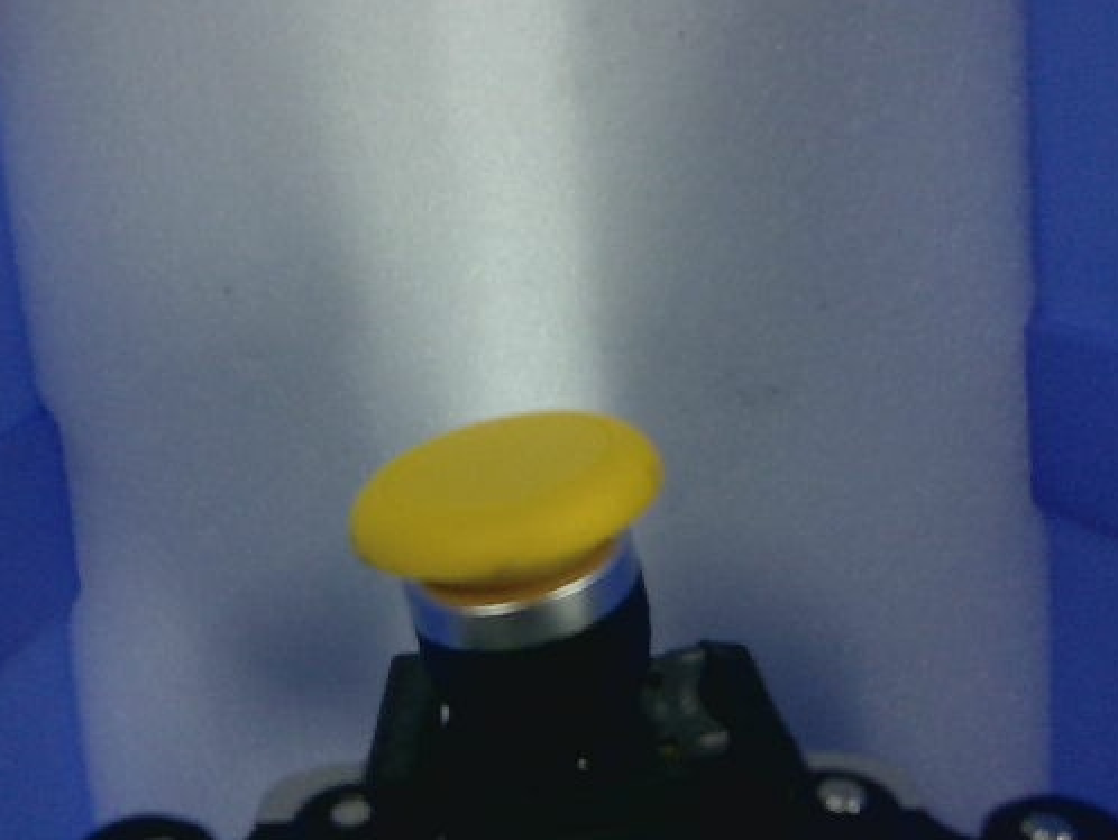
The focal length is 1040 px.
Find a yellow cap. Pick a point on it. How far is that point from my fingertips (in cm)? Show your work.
Where the fingertips would meet: pixel (566, 713), depth ≈ 16.0 cm
Yellow cap: pixel (512, 499), depth ≈ 13.8 cm
Ahead = object depth − fingertip depth = 13.8 − 16.0 = -2.2 cm
Right of the fingertips ≈ -0.9 cm
Down from the fingertips ≈ -3.6 cm
Straight-line distance = √(ahead² + right² + down²) = √((-2.2)² + (-0.9)² + (-3.6)²) = 4.3 cm
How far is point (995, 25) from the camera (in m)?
0.178
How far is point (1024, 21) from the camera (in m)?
0.177
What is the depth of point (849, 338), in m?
0.183
